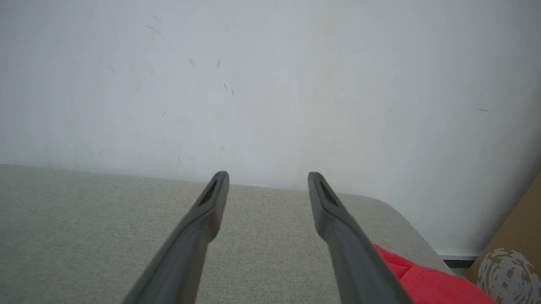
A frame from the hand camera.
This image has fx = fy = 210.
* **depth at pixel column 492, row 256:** 60 cm
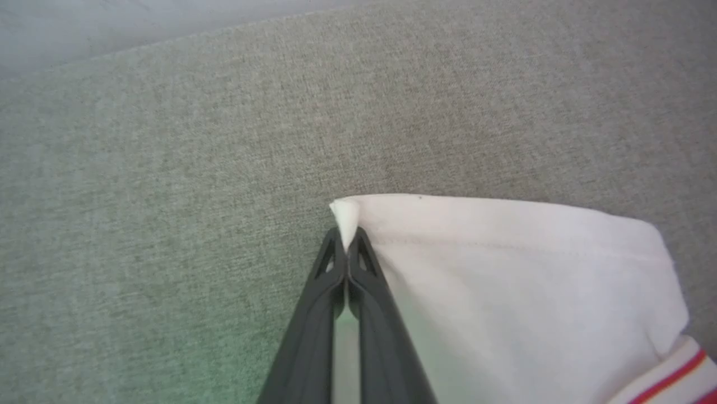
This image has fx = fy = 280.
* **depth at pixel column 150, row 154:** 12 cm
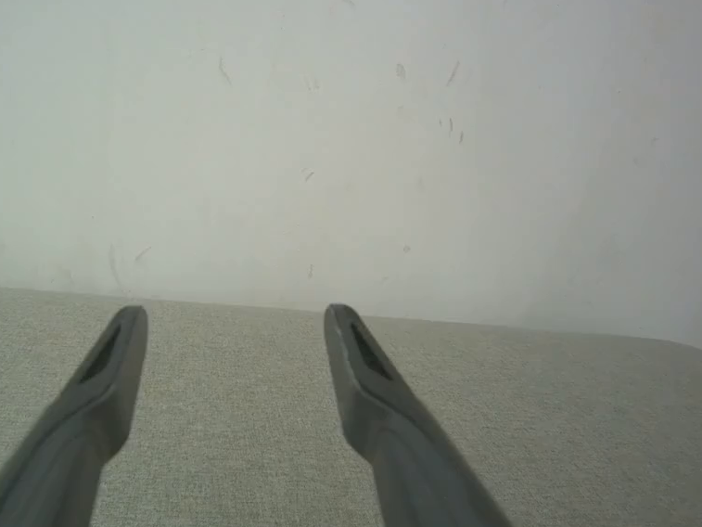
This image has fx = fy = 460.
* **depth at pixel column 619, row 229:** 73 cm
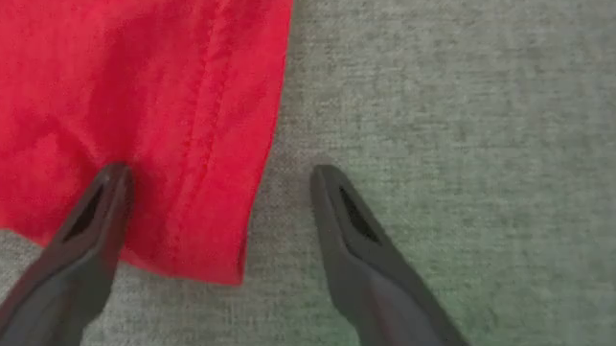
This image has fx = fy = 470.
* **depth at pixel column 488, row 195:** 11 cm
